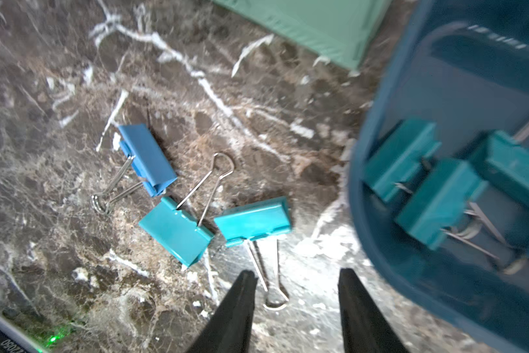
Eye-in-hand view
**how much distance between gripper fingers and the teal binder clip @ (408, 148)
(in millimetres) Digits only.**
98

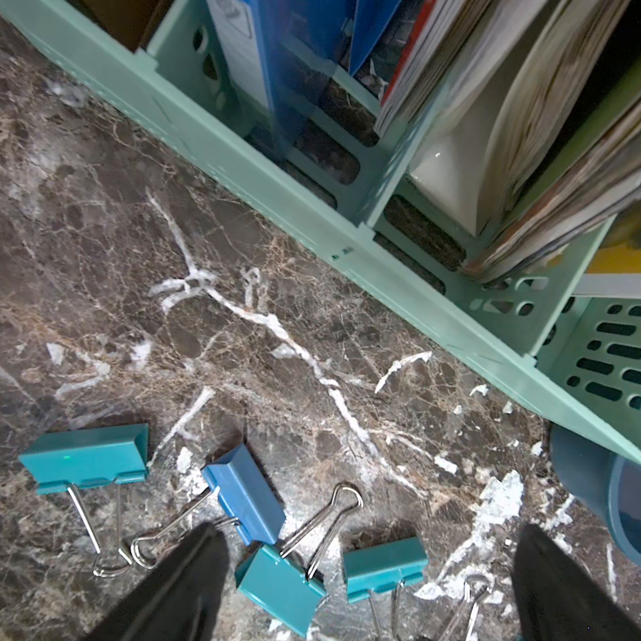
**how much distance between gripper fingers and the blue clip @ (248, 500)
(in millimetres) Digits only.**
127

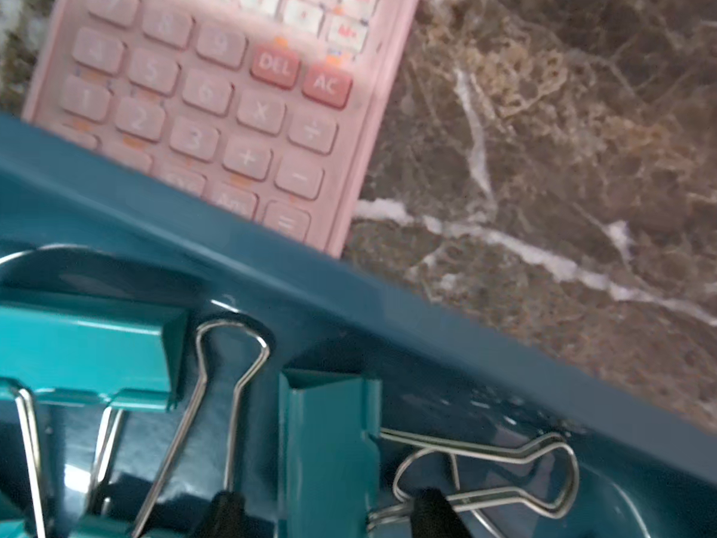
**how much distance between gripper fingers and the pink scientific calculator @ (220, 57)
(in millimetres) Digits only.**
103

